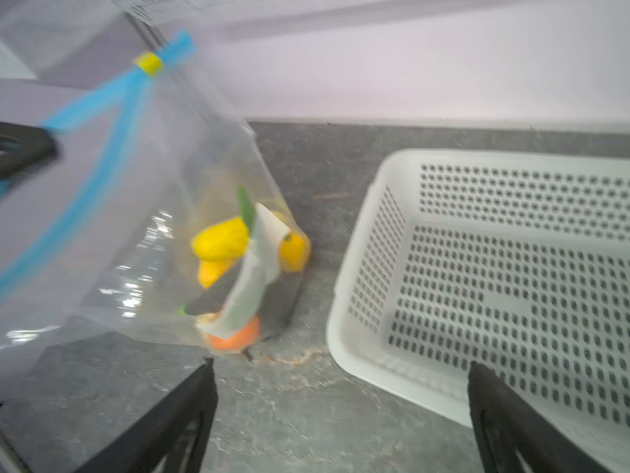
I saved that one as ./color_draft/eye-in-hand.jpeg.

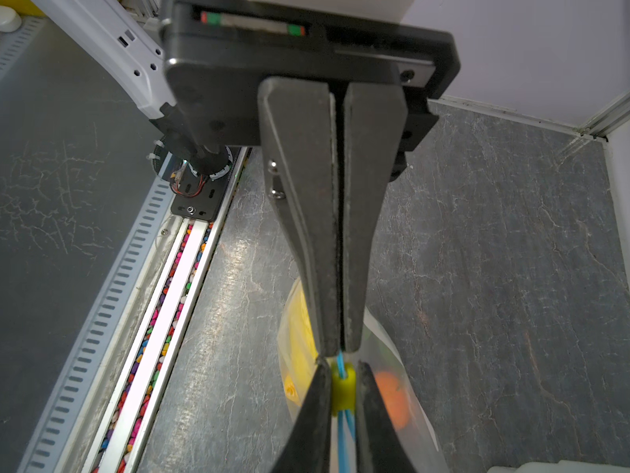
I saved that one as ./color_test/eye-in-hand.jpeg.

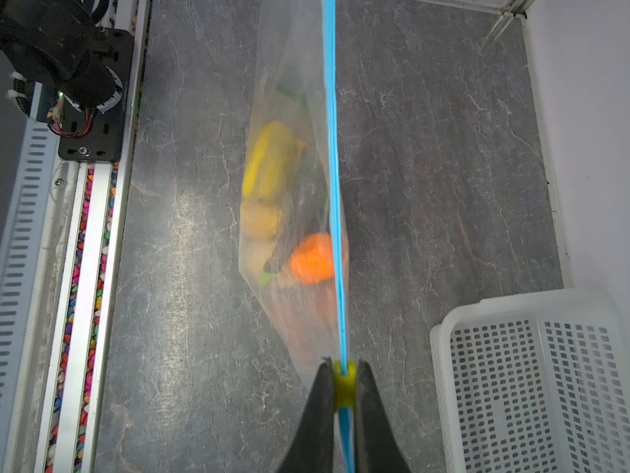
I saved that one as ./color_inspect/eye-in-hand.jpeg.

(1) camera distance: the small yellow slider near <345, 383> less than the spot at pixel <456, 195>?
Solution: yes
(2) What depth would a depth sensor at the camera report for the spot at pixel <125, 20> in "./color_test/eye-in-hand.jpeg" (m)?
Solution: 0.298
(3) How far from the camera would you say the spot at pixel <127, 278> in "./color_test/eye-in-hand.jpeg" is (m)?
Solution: 0.430
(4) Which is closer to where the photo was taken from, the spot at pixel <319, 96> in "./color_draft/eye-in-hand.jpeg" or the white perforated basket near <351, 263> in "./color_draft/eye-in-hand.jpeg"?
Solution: white perforated basket near <351, 263> in "./color_draft/eye-in-hand.jpeg"
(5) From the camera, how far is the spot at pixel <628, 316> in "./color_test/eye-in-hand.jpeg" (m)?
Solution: 0.397
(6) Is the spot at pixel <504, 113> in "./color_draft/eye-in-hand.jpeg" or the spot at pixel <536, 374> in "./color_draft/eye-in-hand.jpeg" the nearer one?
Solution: spot at pixel <536, 374> in "./color_draft/eye-in-hand.jpeg"
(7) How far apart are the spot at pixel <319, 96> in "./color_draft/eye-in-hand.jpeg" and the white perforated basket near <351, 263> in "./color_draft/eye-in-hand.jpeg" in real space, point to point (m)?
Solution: 0.445
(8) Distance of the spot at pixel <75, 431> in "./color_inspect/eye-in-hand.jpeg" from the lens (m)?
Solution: 0.363
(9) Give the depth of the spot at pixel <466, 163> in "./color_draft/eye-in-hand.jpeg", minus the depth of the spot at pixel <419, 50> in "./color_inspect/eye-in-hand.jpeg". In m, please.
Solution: -0.159
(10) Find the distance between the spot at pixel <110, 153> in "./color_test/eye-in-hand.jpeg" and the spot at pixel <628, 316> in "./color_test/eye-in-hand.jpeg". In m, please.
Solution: 0.921
